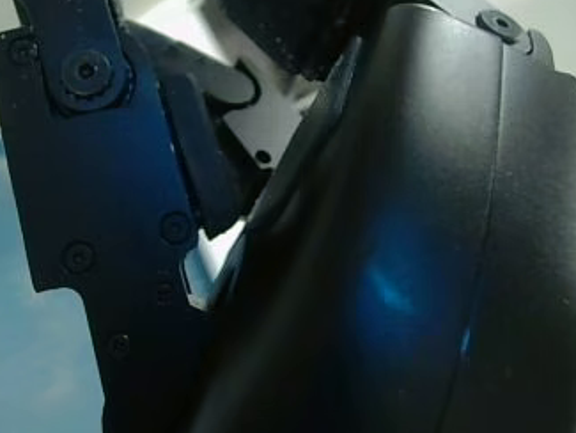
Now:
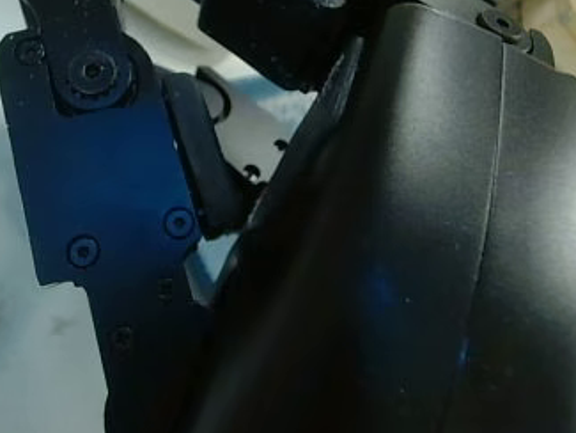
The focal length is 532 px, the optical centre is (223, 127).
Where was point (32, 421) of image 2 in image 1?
out of view
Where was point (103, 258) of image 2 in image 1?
on the gripper
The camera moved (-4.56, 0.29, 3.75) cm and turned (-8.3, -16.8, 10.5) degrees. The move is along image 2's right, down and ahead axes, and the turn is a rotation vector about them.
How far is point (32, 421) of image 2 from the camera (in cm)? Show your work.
Match in image 1: out of view, so can't triangulate
Estimated depth ≈ 11.6 cm
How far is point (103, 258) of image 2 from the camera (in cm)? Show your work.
Match in image 1: it moves with the camera, so can't triangulate
Estimated depth ≈ 7.4 cm
